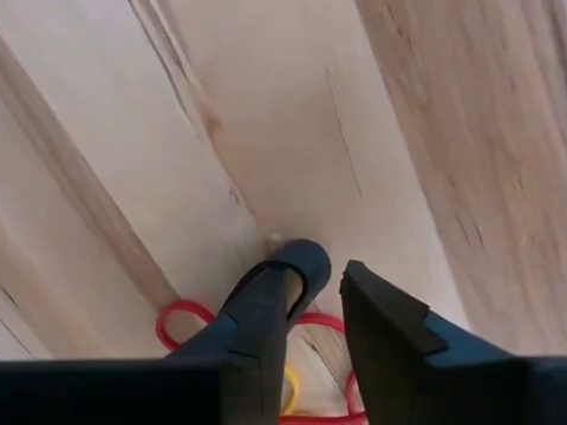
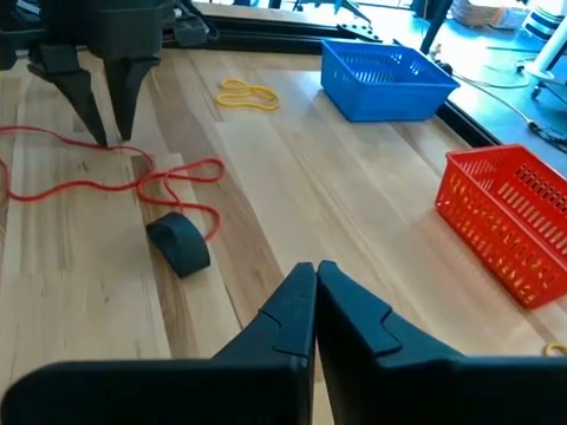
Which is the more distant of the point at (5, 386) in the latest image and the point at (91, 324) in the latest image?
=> The point at (91, 324) in the latest image lies farther out.
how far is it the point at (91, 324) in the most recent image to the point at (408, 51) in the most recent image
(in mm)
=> About 513 millimetres.
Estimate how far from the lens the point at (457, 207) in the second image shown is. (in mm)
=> It's 349 millimetres away.
